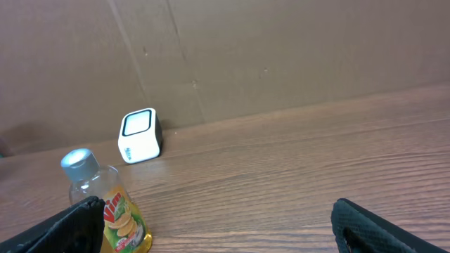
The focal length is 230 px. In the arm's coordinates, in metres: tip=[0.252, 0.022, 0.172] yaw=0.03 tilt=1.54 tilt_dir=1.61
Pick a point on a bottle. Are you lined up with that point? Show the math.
Bottle: at (94, 178)
Spot straight below the gripper: below the picture
Offset right in the picture ≈ -0.163 m
Offset up in the picture ≈ 0.132 m
Picture right, in the arm's axes = (cos(yaw), sin(yaw)) = (cos(0.03), sin(0.03)) = (1.000, 0.030)
Picture up, in the arm's axes = (-sin(yaw), cos(yaw)) = (-0.030, 1.000)
Move = offset right × picture right + offset up × picture up = -0.163 × (1.000, 0.030) + 0.132 × (-0.030, 1.000) = (-0.167, 0.127) m
Goal = tip + move = (0.252, 0.022) + (-0.167, 0.127) = (0.085, 0.149) m
Length of the move = √((-0.167)² + 0.127²) = 0.210 m
Lined up (within 0.02 m)? 0.210 ≥ 0.02, so no
